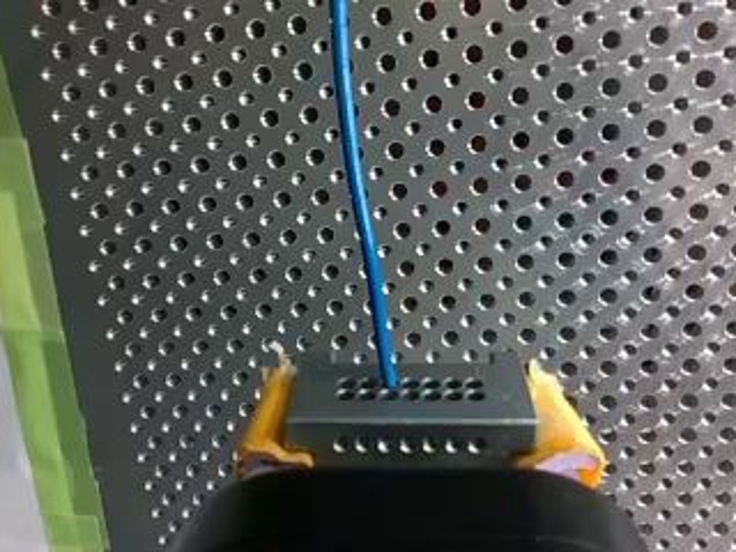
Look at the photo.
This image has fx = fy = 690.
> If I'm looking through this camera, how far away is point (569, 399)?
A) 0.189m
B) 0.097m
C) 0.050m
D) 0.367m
D
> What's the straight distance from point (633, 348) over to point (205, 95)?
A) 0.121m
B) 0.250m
B
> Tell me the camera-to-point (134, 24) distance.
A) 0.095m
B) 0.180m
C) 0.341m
C
